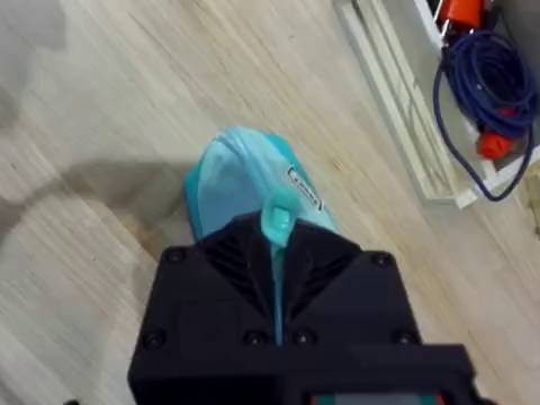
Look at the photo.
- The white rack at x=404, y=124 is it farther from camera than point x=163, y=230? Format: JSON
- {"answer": true}
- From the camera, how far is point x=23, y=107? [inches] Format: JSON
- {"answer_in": 10.0}
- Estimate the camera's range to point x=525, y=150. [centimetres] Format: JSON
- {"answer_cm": 31.7}
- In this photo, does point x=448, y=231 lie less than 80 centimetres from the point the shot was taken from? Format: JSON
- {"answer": true}
